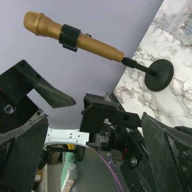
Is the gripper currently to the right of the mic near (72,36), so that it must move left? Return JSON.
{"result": true}
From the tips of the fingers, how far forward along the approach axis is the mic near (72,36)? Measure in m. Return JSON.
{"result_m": 0.239}
